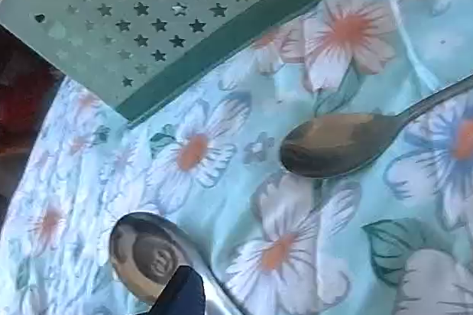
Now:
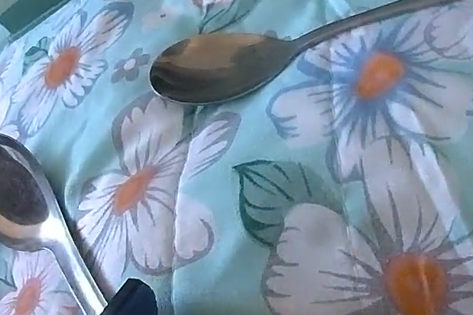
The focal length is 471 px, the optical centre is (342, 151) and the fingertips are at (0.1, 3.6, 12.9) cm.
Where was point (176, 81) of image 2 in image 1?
[304, 159]
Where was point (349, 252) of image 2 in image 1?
[459, 284]
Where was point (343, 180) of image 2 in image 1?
[450, 228]
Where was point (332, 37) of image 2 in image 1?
[429, 109]
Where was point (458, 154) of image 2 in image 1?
out of view
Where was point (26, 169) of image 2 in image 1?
[173, 241]
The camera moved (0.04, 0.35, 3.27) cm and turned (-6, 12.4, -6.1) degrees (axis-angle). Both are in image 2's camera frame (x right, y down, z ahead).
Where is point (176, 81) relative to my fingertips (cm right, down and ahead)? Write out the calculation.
Match in image 1: (304, 159)
Lens distortion: too large to triangulate
Estimated depth ≈ 15.6 cm
Right of the camera ≈ -5.8 cm
Down from the camera ≈ -2.5 cm
Offset = (right, down, depth) - fingertips = (-5.8, -2.5, 15.6) - (0.1, 3.6, 12.9) = (-5.9, -6.1, 2.7) cm
Between the fingers? no
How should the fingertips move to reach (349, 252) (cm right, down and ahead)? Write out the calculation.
Match in image 1: (459, 284)
Lens distortion: too large to triangulate
Estimated depth ≈ 11.8 cm
Right of the camera = (x - centre x) * depth / focal length = (349 - 342) * 11.8 / 471 = 0.2 cm
Down from the camera = (y - centre y) * depth / focal length = (252 - 151) * 11.8 / 471 = 2.5 cm
Offset = (right, down, depth) - fingertips = (0.2, 2.5, 11.8) - (0.1, 3.6, 12.9) = (0.1, -1.1, -1.1) cm
Between the fingers? maybe
